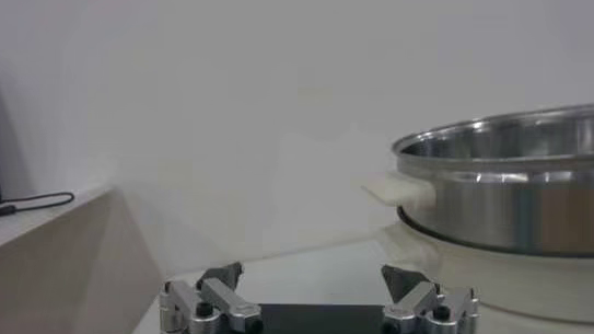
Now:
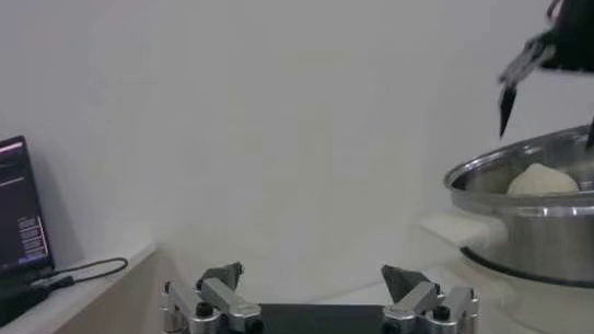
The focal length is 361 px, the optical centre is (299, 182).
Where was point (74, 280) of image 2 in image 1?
[16, 209]
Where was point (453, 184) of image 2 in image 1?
[402, 151]
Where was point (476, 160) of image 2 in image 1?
[428, 132]
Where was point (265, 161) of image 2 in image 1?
[230, 113]
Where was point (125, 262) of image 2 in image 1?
[72, 196]
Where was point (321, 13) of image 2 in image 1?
out of view
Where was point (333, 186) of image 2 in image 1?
[296, 146]
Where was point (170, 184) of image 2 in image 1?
[129, 126]
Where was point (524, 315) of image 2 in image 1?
[447, 278]
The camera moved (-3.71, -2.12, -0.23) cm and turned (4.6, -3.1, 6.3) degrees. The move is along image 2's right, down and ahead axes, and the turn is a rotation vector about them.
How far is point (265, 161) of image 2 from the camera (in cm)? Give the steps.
In image 1: (230, 113)
Lens distortion: small
Without the rotation = (230, 113) rotated by (-4.6, 3.1, -6.3) degrees = (245, 150)
Shift in x = 245 − 265 = -20 px
Pixels from centre = 245 − 299 = -54 px
Depth = (focal length × move right − pixels from centre × move ahead) ÷ shift = (361 × (-3.71) − (-54) × (-0.23)) ÷ (-20) = (-1339.31 − 12.42) ÷ (-20) = -1351.73 ÷ (-20) = 67.6 cm
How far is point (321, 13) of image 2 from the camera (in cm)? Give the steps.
In image 1: out of view, so can't triangulate
Estimated depth ≈ 63.9 cm
